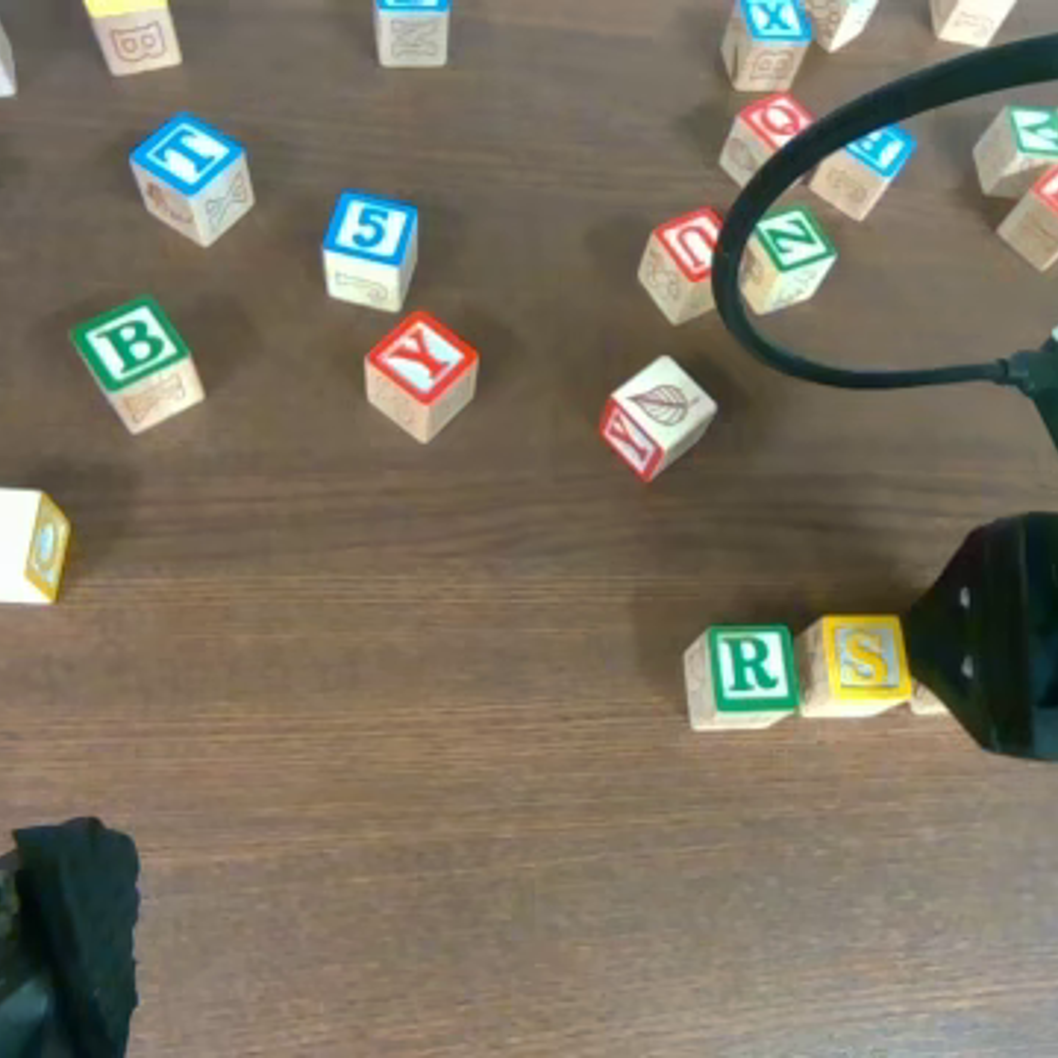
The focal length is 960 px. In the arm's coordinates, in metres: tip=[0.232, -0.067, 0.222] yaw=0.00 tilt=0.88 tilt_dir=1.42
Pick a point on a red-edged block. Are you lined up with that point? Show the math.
Red-edged block: at (418, 365)
Going straight down, the gripper lands at: (470, 918)
Gap right in the picture ≈ -0.032 m
Gap up in the picture ≈ 0.184 m
Picture right, in the arm's axes = (cos(yaw), sin(yaw)) = (cos(0.00), sin(0.00)) = (1.000, 0.000)
Picture up, in the arm's axes = (-sin(yaw), cos(yaw)) = (0.000, 1.000)
Move = gap right × picture right + gap up × picture up = -0.032 × (1.000, 0.000) + 0.184 × (0.000, 1.000) = (-0.032, 0.184) m
Target = tip + move = (0.232, -0.067) + (-0.032, 0.184) = (0.200, 0.117) m
Length of the move = √((-0.032)² + 0.184²) = 0.187 m
Lined up (within 0.02 m)? 0.187 ≥ 0.02, so no
